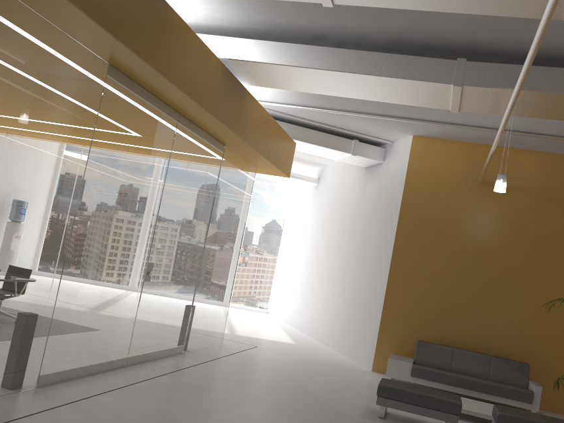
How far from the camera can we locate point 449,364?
392 inches

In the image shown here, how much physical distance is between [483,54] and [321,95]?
3.34 m

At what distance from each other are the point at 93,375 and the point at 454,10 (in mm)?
5336

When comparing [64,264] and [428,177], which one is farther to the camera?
[428,177]

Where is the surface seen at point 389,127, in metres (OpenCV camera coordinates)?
(2.02, -1.57, 10.91)

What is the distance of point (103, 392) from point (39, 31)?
351 cm

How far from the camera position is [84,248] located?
6097 mm

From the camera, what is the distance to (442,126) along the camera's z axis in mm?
10157

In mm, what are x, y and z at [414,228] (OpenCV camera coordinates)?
(2473, 327, 10890)

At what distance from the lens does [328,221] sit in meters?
14.8

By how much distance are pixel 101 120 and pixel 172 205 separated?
2.06 meters

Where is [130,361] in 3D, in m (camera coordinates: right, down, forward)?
(-1.92, 1.90, 7.42)

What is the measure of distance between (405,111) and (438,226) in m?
2.37

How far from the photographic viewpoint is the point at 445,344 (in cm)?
1047

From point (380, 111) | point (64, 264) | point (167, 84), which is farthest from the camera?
point (380, 111)

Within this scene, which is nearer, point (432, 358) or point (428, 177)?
point (432, 358)

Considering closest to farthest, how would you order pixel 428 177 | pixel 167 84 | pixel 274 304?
1. pixel 167 84
2. pixel 428 177
3. pixel 274 304

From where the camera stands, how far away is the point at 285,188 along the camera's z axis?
1883 centimetres

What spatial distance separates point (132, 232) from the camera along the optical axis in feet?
22.9

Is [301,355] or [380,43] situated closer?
[380,43]

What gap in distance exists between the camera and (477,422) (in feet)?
26.0

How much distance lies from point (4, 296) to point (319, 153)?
838 cm

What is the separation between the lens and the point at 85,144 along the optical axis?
5820 millimetres
